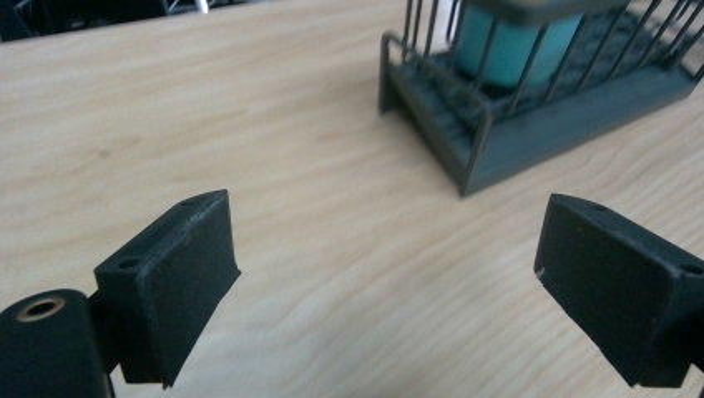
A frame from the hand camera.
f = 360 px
The range offset of the teal cup located at <513, 45> beyond the spot at pixel <557, 312> is 1.2 inches.
Between the spot at pixel <474, 174> and the spot at pixel <339, 48>, the object deeper in the scene is the spot at pixel <339, 48>.
Going straight from the teal cup located at <513, 45> to the spot at pixel <339, 48> covers 6.8 inches.
distance from the spot at pixel <171, 131> to the spot at pixel <557, 312> is roughly 9.8 inches
In the real scene, the spot at pixel <474, 174> and the spot at pixel <379, 136> are separated by 2.8 inches, point to point.
From the lens, the spot at pixel <379, 136> is about 9.6 inches away.
